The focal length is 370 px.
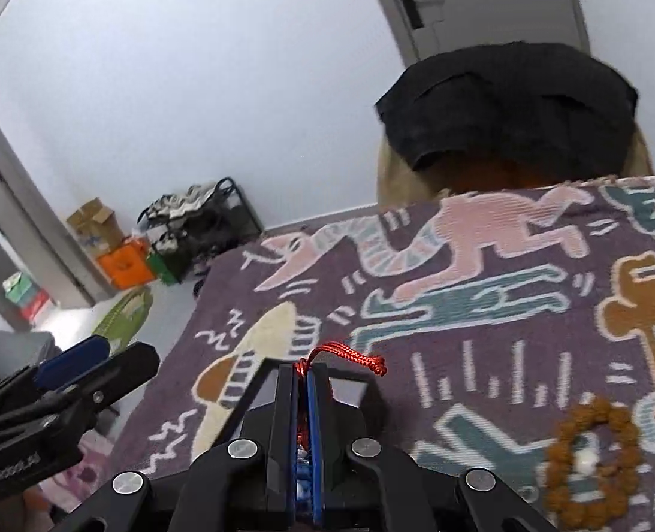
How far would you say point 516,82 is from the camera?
51.7cm

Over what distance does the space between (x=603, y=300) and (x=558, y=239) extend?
105 millimetres

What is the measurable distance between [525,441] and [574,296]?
15.9cm

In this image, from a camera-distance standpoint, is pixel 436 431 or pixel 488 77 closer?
pixel 436 431

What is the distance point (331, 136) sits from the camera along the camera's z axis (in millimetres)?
1712

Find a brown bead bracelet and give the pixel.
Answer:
(592,463)

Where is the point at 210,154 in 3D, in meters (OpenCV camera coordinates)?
(-0.624, -0.606, 1.862)

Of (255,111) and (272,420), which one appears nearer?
(272,420)

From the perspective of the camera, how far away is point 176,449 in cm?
33.2

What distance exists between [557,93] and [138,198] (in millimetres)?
2306

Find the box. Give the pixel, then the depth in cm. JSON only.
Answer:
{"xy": [368, 397], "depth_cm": 25.6}

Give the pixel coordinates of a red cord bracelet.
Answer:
(347, 353)

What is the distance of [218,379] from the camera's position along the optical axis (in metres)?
0.398

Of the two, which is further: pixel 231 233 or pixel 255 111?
pixel 231 233

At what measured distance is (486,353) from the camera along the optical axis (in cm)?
30.3

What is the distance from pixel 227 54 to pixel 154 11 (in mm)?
469

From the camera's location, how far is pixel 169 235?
205.6 cm

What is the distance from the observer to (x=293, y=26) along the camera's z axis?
4.519 feet

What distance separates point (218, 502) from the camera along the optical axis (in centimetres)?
5.7

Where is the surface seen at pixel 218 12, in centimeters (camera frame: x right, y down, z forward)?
(-47.3, -117.7, 135.7)
